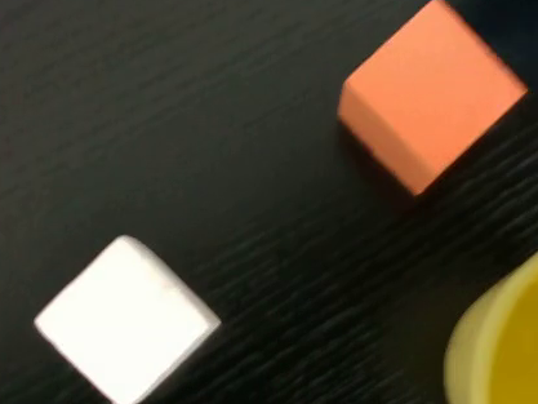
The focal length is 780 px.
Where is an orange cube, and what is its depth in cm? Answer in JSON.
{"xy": [431, 92], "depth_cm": 24.8}
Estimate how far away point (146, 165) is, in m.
0.272
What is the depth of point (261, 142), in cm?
27.8
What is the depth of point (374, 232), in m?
0.276
